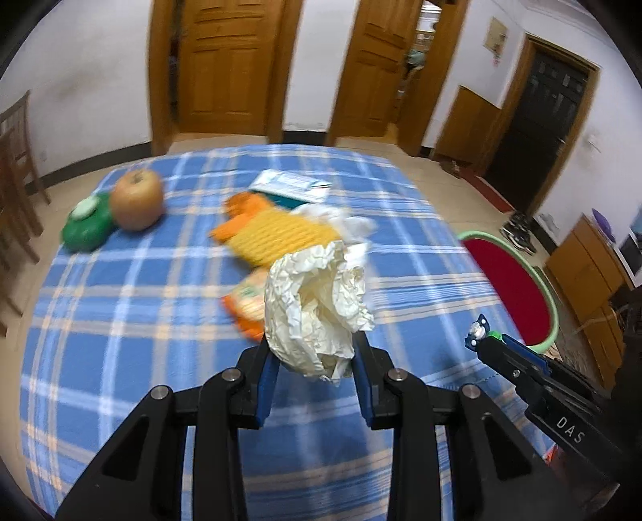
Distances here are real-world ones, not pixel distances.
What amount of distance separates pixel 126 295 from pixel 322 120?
187.4cm

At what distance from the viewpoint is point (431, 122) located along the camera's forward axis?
186.9 cm

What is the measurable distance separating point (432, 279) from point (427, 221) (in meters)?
0.116

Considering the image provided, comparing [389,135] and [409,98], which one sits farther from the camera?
[389,135]

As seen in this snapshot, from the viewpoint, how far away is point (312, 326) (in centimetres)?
9.4

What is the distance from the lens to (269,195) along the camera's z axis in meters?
0.278

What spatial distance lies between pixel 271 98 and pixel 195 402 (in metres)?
1.967

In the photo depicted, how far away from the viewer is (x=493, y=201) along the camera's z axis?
1925mm

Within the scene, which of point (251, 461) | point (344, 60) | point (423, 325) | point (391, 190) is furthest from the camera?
point (344, 60)

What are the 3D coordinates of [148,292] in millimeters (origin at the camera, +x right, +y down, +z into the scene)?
(-150, 24, 180)

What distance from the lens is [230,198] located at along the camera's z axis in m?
0.253

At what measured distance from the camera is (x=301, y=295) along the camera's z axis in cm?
9.6

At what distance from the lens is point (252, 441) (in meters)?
0.126

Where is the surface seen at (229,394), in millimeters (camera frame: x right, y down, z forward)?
(-28, 41, 67)

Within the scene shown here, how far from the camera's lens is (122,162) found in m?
1.312

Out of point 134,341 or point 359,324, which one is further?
point 134,341

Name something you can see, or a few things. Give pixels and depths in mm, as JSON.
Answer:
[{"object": "doors", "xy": [227, 64], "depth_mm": 1307}, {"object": "apple", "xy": [137, 204], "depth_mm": 195}]

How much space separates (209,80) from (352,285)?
2.127m
